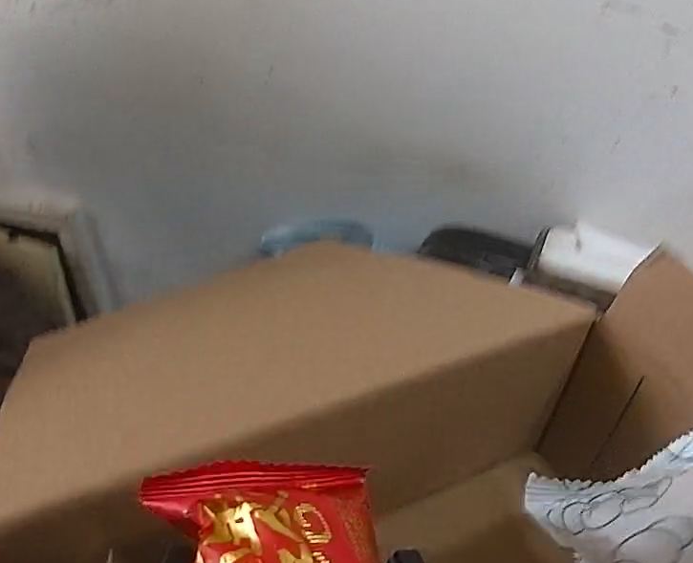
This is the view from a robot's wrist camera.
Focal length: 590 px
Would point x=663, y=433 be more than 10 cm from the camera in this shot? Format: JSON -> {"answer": true}
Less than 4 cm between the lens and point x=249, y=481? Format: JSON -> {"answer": false}
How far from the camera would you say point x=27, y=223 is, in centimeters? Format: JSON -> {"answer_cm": 70}
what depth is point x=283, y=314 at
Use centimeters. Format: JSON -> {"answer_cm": 27}
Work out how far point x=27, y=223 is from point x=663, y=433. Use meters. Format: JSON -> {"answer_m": 0.75}
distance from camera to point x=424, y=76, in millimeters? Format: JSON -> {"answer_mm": 418}
